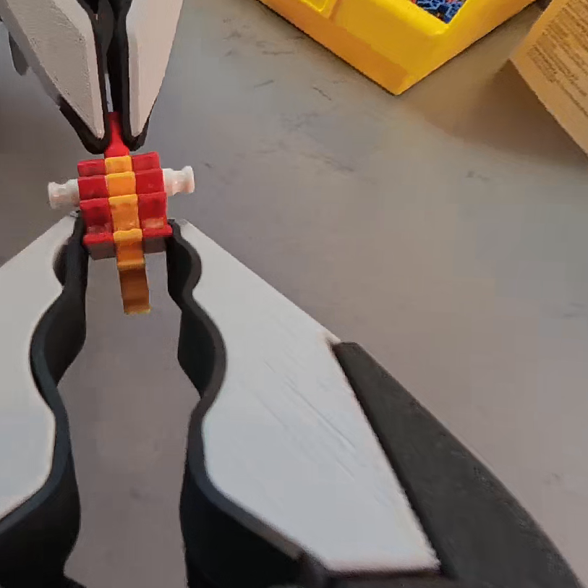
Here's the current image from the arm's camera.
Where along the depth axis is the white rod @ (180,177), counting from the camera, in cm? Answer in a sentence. From the viewpoint of this photo, the white rod @ (180,177) is 12.9 cm away.
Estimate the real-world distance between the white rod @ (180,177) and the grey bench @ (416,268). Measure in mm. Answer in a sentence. Between the white rod @ (180,177) and the grey bench @ (416,268), the distance is 188 mm.
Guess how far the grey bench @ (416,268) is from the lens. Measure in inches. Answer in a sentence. The grey bench @ (416,268) lies at roughly 11.8 in from the camera.
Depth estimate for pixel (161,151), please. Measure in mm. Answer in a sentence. Pixel (161,151) appears at a camera distance of 280 mm.
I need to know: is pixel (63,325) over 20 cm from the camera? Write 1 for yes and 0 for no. 0
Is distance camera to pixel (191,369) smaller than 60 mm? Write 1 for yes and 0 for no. 0
